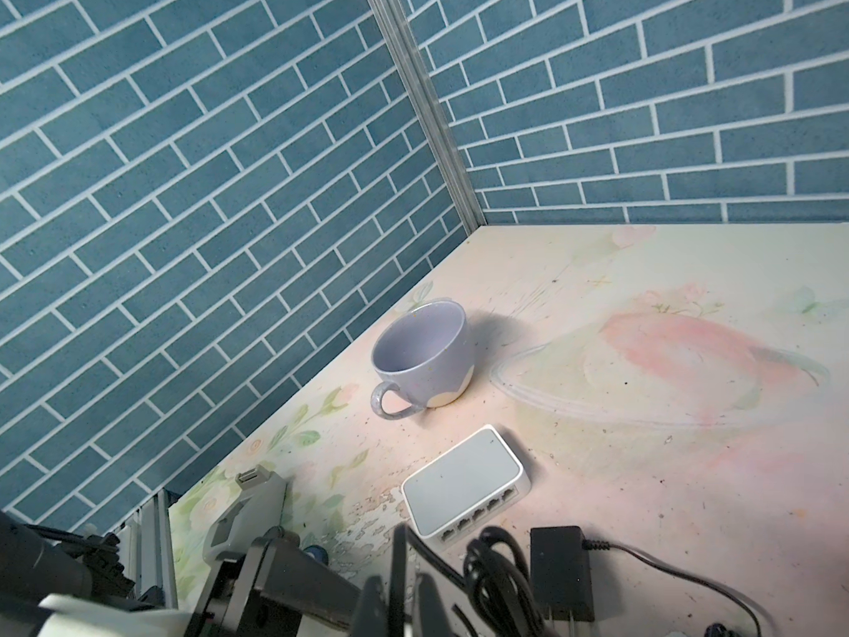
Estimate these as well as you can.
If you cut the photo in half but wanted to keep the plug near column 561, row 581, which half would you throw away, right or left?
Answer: left
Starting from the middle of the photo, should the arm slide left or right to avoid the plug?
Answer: left
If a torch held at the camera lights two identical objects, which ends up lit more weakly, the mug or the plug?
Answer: the mug
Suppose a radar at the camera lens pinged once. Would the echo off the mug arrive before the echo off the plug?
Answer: no
